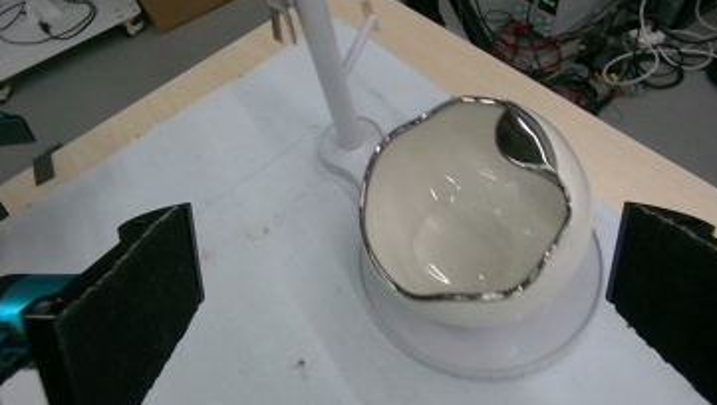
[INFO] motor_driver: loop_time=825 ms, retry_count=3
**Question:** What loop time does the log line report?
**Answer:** The log line reports a loop time of 825 ms.

**Question:** What's the depth of the point located at <322, 54> in this frame? No need to be exact.
**Answer:** 30cm.

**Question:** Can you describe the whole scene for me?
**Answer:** A rounded white bowl with a wavy silver rim sits on a clear round base next to a white stand, on a table covered with a white sheet. Two black gripper fingers are visible at the left and right edges. Tangled cables and some equipment can be seen in the background.

**Question:** I'm trying to figure out if point <392, 30> or point <104, 80> is closer to the camera. Which?
**Answer:** Point <392, 30>.

**Question:** depth from camera for the egg-shaped bowl located at <467, 233>
No need to be exact.
**Answer:** 31cm.

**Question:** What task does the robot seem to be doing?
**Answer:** Possibly reaching for the bowl or stand

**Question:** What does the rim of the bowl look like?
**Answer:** Wavy, with a shiny silver edge

